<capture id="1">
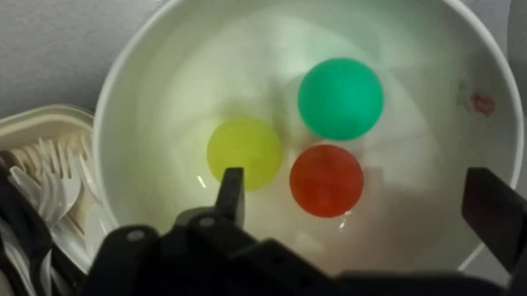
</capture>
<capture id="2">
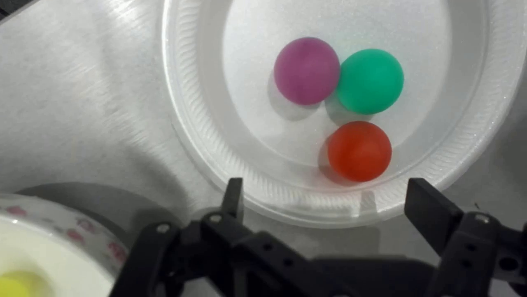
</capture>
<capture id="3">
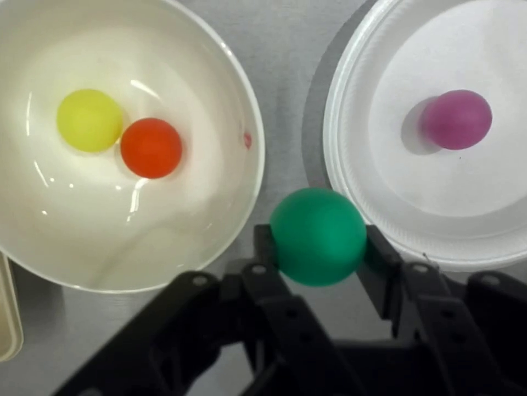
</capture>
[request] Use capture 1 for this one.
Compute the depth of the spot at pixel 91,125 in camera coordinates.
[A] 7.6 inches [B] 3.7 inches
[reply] A
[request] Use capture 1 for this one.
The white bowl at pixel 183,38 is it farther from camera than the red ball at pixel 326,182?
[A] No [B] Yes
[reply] A
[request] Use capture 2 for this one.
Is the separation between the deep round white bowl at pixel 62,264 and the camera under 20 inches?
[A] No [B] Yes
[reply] B
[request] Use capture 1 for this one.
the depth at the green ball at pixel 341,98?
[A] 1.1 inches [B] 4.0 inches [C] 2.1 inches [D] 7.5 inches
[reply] D
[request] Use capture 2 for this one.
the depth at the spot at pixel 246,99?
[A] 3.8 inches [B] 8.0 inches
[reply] B
